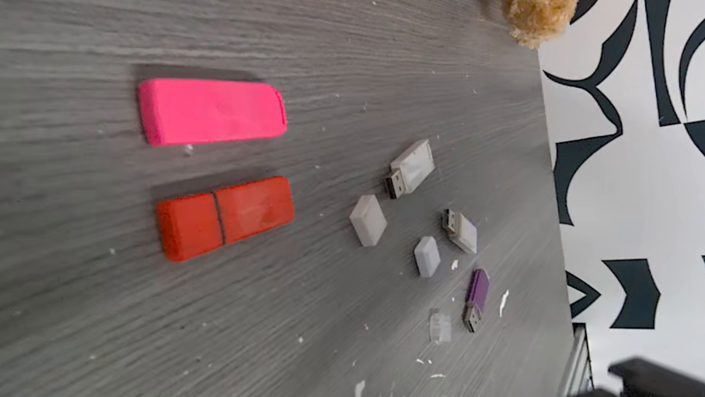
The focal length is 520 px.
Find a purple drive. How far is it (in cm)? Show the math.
Location: (480, 274)
Opposite edges: (470, 330), (483, 269)
Size in pixels = √((483 - 470)² + (330 - 269)²) = 62 px
True size ≈ 4.7 cm
Depth = focal length · true size / size in pixels = 520 · 4.7 / 62 = 39.4 cm
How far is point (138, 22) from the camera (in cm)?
15.4
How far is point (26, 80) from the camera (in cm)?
12.5
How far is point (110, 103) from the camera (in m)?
0.143
